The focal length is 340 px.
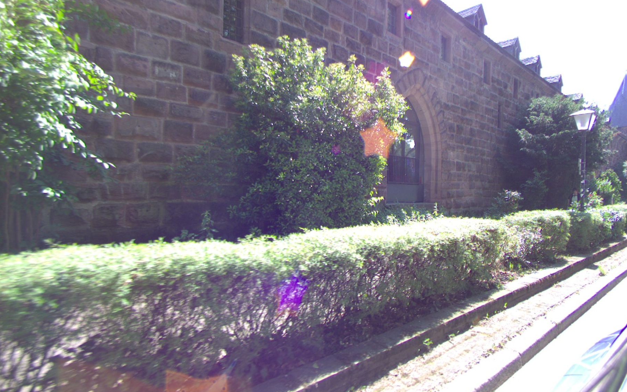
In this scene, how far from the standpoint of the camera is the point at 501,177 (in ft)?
62.4

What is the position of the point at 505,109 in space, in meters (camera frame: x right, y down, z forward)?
(10.70, -4.65, 19.24)

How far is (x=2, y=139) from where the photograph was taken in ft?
13.1

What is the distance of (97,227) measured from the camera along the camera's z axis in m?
6.35

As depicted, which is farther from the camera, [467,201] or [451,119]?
[467,201]

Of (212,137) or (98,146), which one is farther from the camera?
(212,137)

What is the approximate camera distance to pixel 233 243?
757 centimetres

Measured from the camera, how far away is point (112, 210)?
6446 mm

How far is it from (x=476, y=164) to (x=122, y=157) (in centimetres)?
1553

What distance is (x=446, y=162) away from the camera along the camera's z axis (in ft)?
48.9

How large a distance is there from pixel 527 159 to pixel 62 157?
810 inches

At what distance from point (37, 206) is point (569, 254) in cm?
931

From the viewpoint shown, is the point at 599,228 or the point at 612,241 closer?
the point at 599,228

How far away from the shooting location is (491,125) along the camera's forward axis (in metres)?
18.0

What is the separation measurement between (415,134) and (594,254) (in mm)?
9345

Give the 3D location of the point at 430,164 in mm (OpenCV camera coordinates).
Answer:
(5013, -1292, 14804)

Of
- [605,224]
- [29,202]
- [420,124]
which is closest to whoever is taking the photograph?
[29,202]

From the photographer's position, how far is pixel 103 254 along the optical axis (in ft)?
20.9

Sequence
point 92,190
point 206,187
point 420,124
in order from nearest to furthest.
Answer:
point 92,190 < point 206,187 < point 420,124

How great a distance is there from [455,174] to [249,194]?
11.4 m

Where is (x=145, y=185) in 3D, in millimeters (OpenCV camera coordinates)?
(-3383, -206, 6890)

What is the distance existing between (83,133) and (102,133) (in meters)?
0.29

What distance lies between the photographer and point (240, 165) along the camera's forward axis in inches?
327
